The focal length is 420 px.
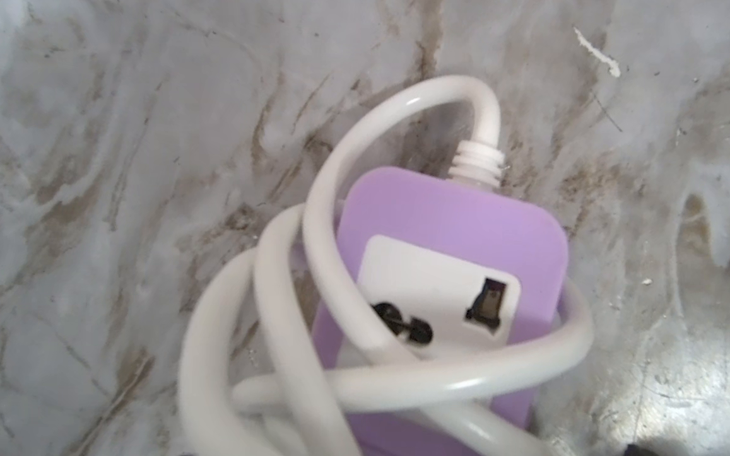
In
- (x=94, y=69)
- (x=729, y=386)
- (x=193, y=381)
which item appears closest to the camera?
(x=193, y=381)

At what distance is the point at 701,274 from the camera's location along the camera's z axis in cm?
11.2

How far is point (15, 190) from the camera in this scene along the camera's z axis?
0.18 m

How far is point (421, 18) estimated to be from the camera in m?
0.13

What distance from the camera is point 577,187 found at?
0.12 meters

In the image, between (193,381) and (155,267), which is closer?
(193,381)

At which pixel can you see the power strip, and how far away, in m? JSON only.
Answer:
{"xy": [444, 235], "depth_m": 0.087}

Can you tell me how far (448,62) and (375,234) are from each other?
0.07 m

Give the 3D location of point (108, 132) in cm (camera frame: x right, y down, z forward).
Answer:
(-9.1, -3.2, 16.6)

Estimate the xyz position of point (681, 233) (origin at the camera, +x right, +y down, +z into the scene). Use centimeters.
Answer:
(9.2, 0.1, 11.3)

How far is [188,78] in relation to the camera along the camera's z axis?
156 millimetres

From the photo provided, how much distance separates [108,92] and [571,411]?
0.19 m

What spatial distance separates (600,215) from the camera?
0.391 ft

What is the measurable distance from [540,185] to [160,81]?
134 mm

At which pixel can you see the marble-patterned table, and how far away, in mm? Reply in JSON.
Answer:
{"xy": [78, 38], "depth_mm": 168}

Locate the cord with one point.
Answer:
(406, 386)

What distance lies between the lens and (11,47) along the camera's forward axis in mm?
177

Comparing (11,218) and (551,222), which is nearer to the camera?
(551,222)

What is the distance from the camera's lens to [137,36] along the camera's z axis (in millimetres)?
161

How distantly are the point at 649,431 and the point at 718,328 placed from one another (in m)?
0.04
